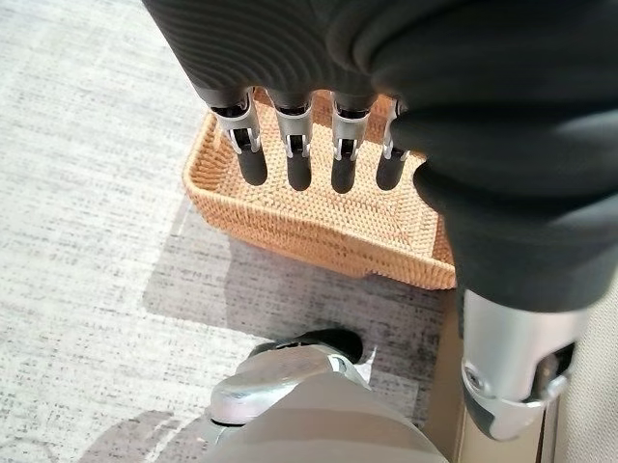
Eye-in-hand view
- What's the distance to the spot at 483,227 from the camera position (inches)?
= 2.3
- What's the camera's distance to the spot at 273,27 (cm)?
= 6.5
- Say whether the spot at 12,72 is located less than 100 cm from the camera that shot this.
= yes
